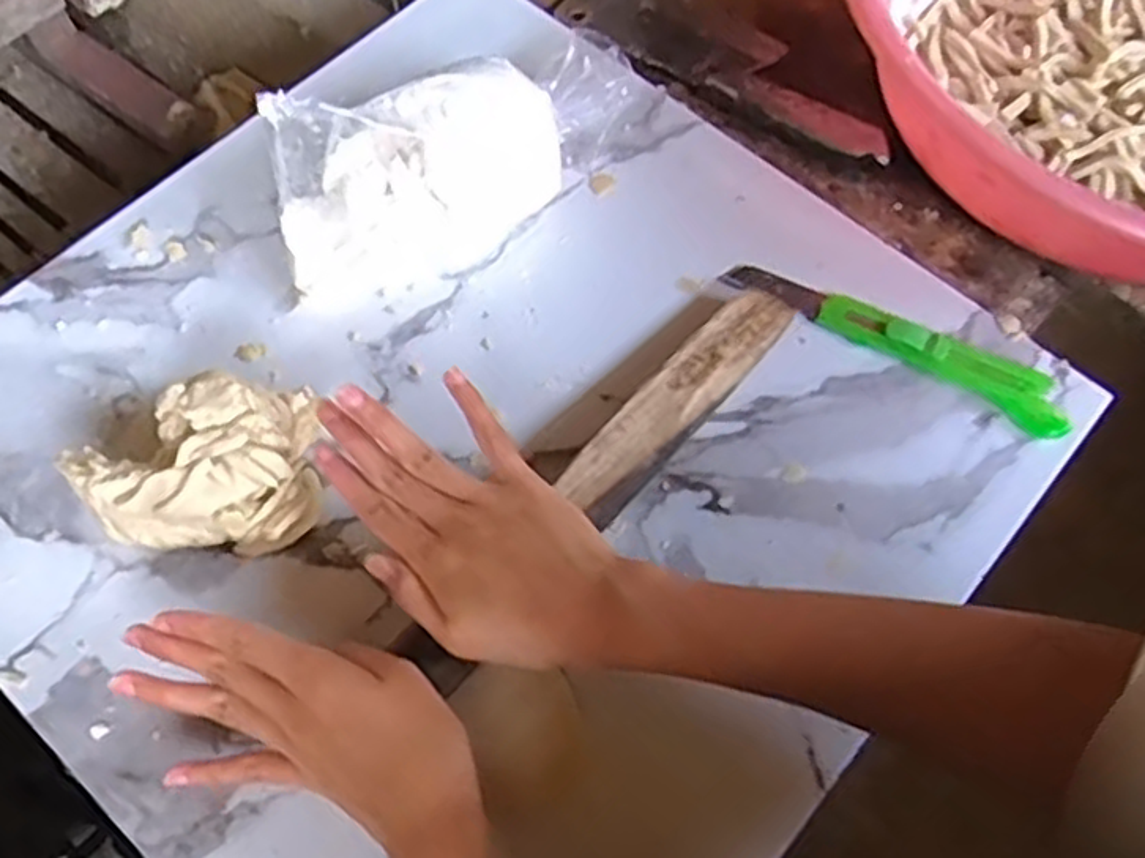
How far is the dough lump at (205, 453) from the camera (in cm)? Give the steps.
Edge pixels: (56, 466), (314, 466)
Real size across the view: about 12.5 cm
Size in the image = 314 - 56 = 258 px
Focal length: about 940 px
Depth = focal length * real size / size in the image = 940 * 12.5 / 258 = 45.5 cm
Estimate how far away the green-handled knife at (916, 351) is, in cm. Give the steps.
Edge pixels: (739, 266), (1071, 429)
Real size across the view: about 20.6 cm
Size in the image = sqrt((1071 - 739)^2 + (429 - 266)^2) = 370 px
Depth = focal length * real size / size in the image = 940 * 20.6 / 370 = 52.3 cm
